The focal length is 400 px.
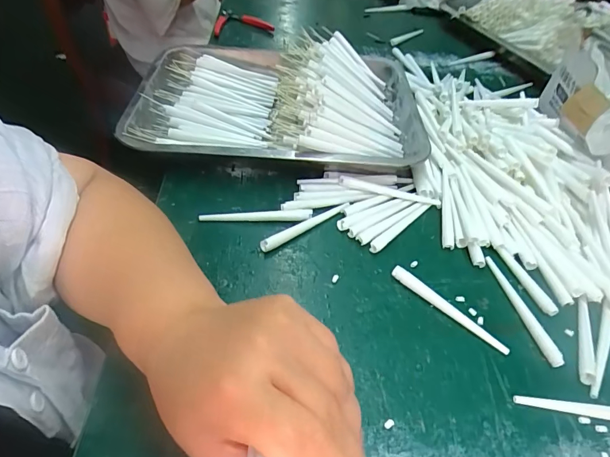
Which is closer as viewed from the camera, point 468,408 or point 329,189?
point 468,408

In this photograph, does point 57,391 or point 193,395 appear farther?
point 57,391

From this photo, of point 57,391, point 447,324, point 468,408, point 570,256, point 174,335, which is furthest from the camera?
point 570,256

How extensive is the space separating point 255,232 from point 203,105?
0.197m

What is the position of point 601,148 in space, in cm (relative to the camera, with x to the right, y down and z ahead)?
(26.4, -7.1, 35.7)

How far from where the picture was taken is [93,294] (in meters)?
0.272

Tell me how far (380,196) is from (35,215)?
0.315 metres

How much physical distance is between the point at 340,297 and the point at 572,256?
0.756ft

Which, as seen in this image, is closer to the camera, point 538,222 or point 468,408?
point 468,408

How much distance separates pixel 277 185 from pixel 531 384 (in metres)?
0.299

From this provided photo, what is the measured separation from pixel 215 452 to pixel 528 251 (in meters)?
0.358

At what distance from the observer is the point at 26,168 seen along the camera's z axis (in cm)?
25.5

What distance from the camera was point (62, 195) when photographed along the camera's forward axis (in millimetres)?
277

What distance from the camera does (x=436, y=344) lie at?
0.330 meters

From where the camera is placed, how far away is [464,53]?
0.742 m

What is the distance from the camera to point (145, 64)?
1.126 metres

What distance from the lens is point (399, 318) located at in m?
0.346

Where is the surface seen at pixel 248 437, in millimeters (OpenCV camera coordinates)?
(-21, 79, 152)

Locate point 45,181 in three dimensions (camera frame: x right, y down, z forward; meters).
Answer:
(-0.174, -0.031, 0.267)

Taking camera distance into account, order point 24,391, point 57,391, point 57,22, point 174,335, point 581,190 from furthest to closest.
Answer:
1. point 57,22
2. point 581,190
3. point 57,391
4. point 24,391
5. point 174,335

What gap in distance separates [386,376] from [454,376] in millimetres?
55

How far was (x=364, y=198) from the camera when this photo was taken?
17.08 inches

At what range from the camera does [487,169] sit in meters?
0.450
